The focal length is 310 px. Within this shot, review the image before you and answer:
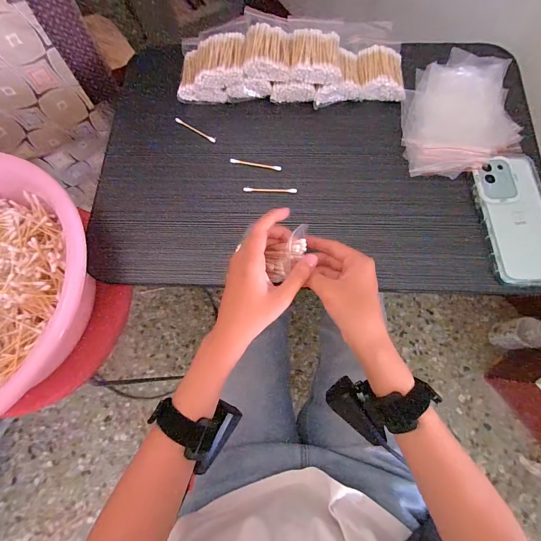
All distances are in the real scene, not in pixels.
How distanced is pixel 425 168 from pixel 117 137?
1.343ft

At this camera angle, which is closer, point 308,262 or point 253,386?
point 308,262

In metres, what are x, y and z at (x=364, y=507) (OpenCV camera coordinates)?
(0.105, 0.262, 0.337)

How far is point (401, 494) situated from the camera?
35.1 cm

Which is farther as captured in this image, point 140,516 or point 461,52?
point 461,52

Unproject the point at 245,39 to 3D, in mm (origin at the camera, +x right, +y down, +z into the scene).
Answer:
(-32, -312, 418)

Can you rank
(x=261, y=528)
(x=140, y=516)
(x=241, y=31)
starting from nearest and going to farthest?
(x=140, y=516) < (x=261, y=528) < (x=241, y=31)

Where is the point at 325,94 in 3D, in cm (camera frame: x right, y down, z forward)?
(7.7, -24.3, 42.3)

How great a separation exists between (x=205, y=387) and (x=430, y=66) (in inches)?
18.87

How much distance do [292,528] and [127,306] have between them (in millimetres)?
341

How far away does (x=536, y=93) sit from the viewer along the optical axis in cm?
53.5

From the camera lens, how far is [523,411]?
2.348 ft

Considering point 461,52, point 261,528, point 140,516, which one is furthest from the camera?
point 461,52

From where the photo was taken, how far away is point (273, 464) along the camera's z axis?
0.39 m

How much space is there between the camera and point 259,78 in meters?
0.42

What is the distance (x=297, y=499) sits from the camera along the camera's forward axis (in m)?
0.35

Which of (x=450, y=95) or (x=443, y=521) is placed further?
(x=450, y=95)

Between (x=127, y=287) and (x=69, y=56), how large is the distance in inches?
14.61

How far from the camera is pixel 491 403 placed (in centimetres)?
73.8

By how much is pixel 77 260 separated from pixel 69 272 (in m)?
0.01

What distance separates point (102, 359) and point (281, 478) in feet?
0.94

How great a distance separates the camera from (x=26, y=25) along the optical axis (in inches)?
17.09

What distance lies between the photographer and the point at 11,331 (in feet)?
1.28
